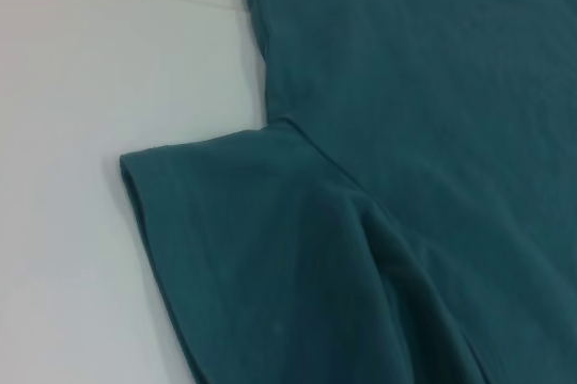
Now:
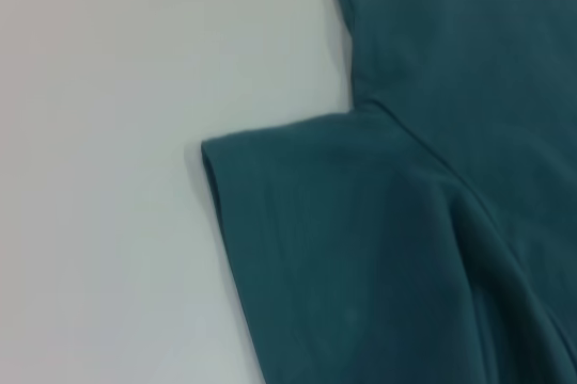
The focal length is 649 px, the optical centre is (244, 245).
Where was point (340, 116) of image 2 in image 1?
[255, 133]
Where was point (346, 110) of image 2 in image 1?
[260, 127]
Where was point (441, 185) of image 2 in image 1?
[352, 199]
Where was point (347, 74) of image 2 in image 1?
[261, 94]
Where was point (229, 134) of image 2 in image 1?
[147, 146]
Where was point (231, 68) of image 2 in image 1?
[148, 83]
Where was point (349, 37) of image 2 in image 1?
[262, 61]
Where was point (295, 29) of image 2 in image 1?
[210, 49]
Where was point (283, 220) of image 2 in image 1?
[203, 229]
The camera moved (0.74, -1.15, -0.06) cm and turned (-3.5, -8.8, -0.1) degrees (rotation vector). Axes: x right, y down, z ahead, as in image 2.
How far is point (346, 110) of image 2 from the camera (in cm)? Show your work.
In image 1: (260, 127)
Lens distortion: small
With the camera's turn undone = (260, 127) rotated by (3.5, 8.8, 0.1) degrees = (362, 83)
Parallax in y = 83 − 110 = -27 px
Pixels from centre = 83 − 245 = -162 px
Depth = (focal length × move down − pixels from centre × move ahead) / parallax = (649 × (-1.15) − (-162) × (-0.06)) / (-27) = (-746.35 − 9.72) / (-27) = -756.07 / (-27) = 28.0 cm
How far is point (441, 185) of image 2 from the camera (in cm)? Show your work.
In image 1: (352, 199)
Lens distortion: small
With the camera's turn undone = (352, 199) rotated by (3.5, 8.8, 0.1) degrees = (459, 157)
Parallax in y = 157 − 185 = -28 px
Pixels from centre = 157 − 245 = -88 px
Depth = (focal length × move down − pixels from centre × move ahead) / parallax = (649 × (-1.15) − (-88) × (-0.06)) / (-28) = (-746.35 − 5.28) / (-28) = -751.63 / (-28) = 26.8 cm
